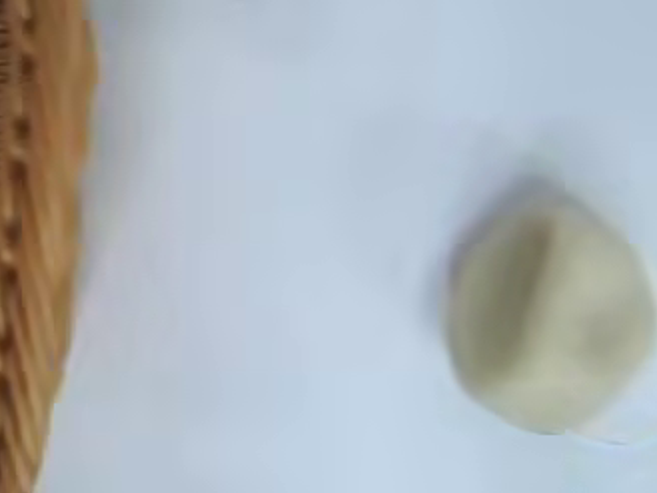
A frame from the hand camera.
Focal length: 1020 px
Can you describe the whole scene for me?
A pale beige, rounded object with a ridge and a shaded side sits on the right of a plain bluish-white surface. The edge of a brown woven item runs along the left side. The picture is blurry, and the space between the two is empty.
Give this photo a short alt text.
A blurry pale, rounded object rests on a white surface with the edge of a woven item at the left.
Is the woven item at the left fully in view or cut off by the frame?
Cut off by the frame
Work out how far pixel 588,146 is from the camera's viewpoint. (in centimeters) Tell me briefly.
About 30.0 cm.
depth of the point @ 550,312
(in centimeters) Tell me briefly.
28.4 cm from the camera.
How much distance separates the camera from pixel 268,170? (in centimeters) Tell me briefly.
Roughly 31.0 cm from the viewpoint.
how far away is pixel 228,28 from the camera in this shot
(in centimeters) Tell me briefly.
Roughly 30.3 cm from the viewpoint.
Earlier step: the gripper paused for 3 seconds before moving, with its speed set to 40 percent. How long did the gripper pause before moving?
3 seconds
